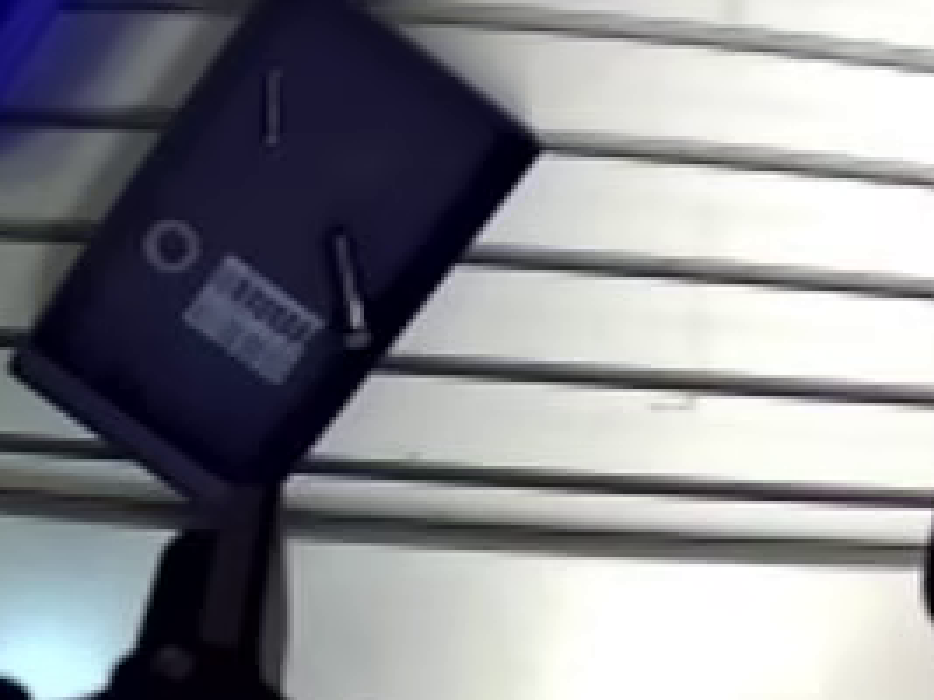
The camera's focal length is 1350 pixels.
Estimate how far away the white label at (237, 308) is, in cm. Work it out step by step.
True size ~ 5.1 cm
Edges: (202, 284), (300, 352)
Apparent size = sqrt((300 - 202)**2 + (352 - 284)**2) = 119 px
Depth = focal length * true size / apparent size = 1350 * 5.1 / 119 = 57.9 cm
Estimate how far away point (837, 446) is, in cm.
58.4
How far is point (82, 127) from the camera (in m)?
0.56
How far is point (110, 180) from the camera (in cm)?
56.3
